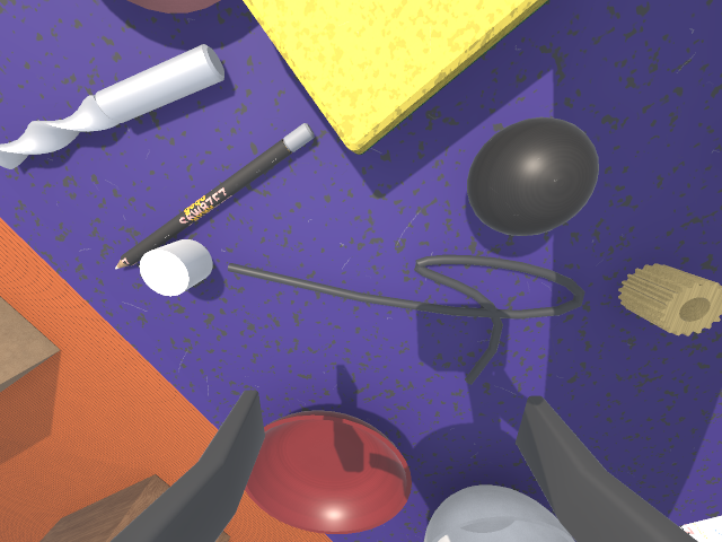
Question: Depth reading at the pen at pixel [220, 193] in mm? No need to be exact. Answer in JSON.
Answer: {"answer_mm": 130}

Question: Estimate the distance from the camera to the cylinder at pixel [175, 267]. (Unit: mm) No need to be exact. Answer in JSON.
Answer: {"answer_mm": 130}

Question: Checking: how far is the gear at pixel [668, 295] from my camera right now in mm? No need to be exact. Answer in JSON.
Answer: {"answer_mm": 120}

